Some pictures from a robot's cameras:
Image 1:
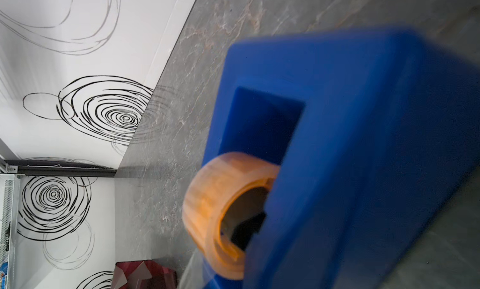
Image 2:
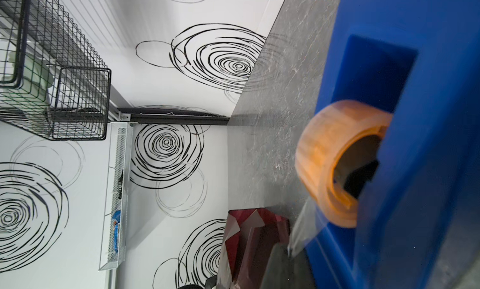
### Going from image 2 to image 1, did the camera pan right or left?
right

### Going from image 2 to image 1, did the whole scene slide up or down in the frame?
down

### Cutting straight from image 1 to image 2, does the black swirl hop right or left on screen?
right

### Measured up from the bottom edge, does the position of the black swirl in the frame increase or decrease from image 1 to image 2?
increase

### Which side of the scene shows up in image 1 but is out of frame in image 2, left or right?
right

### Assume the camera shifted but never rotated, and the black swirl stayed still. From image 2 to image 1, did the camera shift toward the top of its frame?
yes

